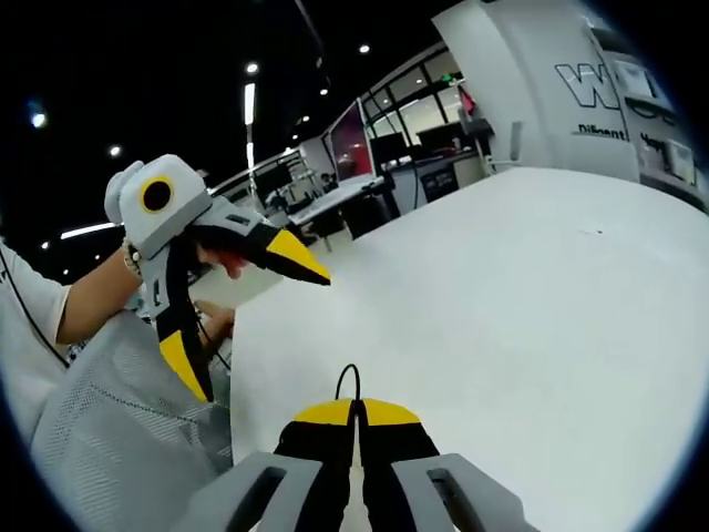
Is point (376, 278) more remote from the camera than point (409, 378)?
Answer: Yes
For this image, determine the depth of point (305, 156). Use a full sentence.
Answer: Relative to the camera, point (305, 156) sits at a depth of 155.9 in.
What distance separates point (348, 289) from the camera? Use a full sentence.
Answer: The estimated depth of point (348, 289) from the camera is 14.6 in.
